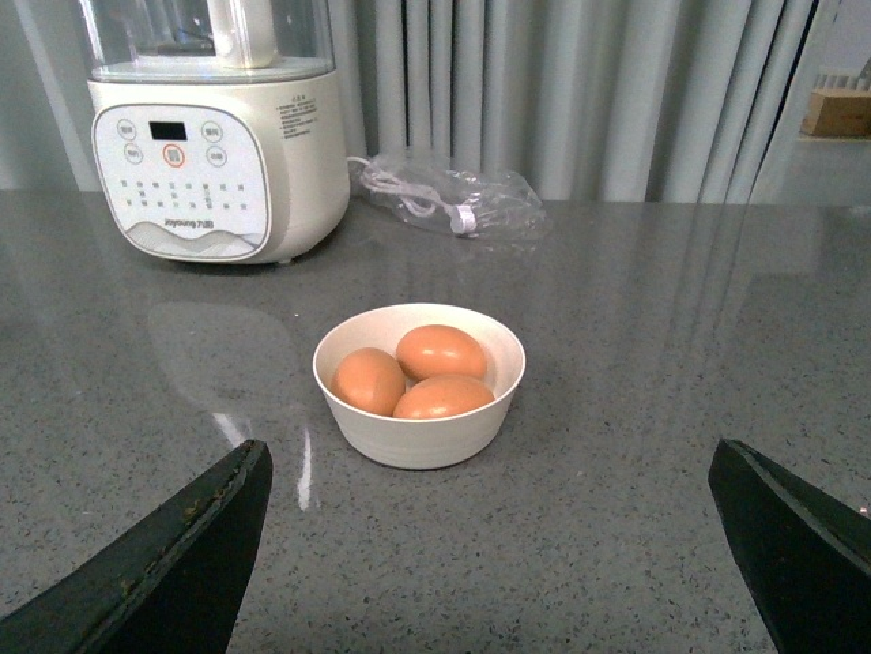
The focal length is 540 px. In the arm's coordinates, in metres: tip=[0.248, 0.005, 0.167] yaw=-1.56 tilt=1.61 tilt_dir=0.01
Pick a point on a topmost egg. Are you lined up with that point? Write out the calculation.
Topmost egg: pixel (438, 352)
Going straight down, the gripper lands: below the image
Error right in the image ~ -0.009 m
Error up in the image ~ 0.206 m
Image right, in the arm's axes = (cos(yaw), sin(yaw)) = (cos(-1.56), sin(-1.56)) = (0.011, -1.000)
Image up, in the arm's axes = (-sin(yaw), cos(yaw)) = (1.000, 0.011)
Move = error right * image right + error up * image up = -0.009 * (0.011, -1.000) + 0.206 * (1.000, 0.011) = (0.206, 0.011) m
Goal = tip + move = (0.248, 0.005) + (0.206, 0.011) = (0.454, 0.016) m
Length of the move = sqrt(0.206**2 + 0.011**2) = 0.206 m
Lined up (within 0.02 m)? 0.206 >= 0.02, so no
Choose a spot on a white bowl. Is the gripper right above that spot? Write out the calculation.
White bowl: pixel (423, 439)
Going straight down, the gripper lands: below the image
Error right in the image ~ -0.017 m
Error up in the image ~ 0.136 m
Image right, in the arm's axes = (cos(yaw), sin(yaw)) = (cos(-1.56), sin(-1.56)) = (0.011, -1.000)
Image up, in the arm's axes = (-sin(yaw), cos(yaw)) = (1.000, 0.011)
Move = error right * image right + error up * image up = -0.017 * (0.011, -1.000) + 0.136 * (1.000, 0.011) = (0.136, 0.018) m
Goal = tip + move = (0.248, 0.005) + (0.136, 0.018) = (0.384, 0.023) m
Length of the move = sqrt(0.136**2 + 0.018**2) = 0.137 m
Lined up (within 0.02 m)? 0.137 >= 0.02, so no
